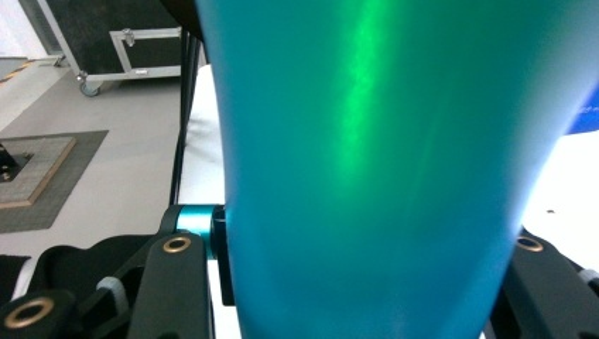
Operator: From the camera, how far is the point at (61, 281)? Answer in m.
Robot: Its depth is about 0.28 metres.
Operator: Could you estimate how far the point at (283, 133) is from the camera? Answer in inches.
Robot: Around 2 inches.
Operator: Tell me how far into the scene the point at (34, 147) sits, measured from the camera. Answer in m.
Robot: Looks like 1.35 metres.
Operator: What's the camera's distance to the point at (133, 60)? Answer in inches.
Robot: Depth: 64 inches.
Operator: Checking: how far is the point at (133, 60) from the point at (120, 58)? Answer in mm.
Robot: About 59 millimetres, straight-line.
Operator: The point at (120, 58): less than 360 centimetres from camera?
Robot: Yes
